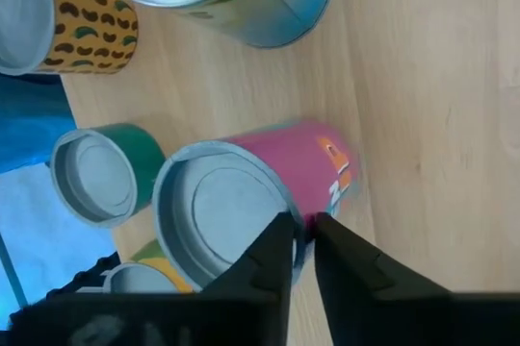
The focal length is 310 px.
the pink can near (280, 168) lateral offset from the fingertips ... 0.010 m to the left.
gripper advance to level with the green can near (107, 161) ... 0.089 m.
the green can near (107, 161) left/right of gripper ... Left.
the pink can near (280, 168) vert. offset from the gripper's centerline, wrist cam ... 0.020 m up.
